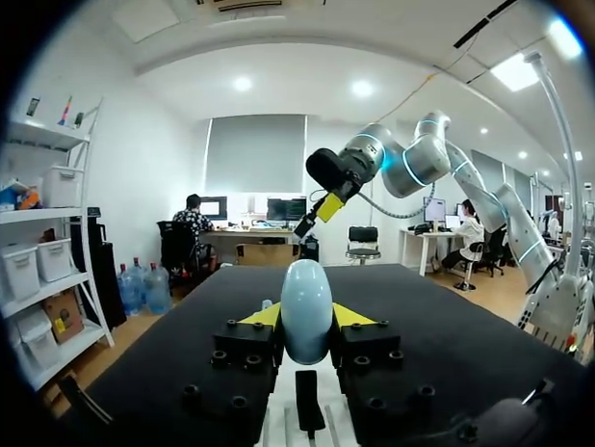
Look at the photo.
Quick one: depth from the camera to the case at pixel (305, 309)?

0.09 m

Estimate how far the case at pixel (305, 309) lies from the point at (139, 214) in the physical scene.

2.44 m

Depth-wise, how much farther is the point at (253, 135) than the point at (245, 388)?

2.82 m

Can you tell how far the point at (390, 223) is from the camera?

2.79 m

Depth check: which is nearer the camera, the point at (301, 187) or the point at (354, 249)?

The point at (354, 249)

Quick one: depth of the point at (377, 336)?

0.07 m

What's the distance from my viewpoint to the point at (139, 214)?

1.76 m

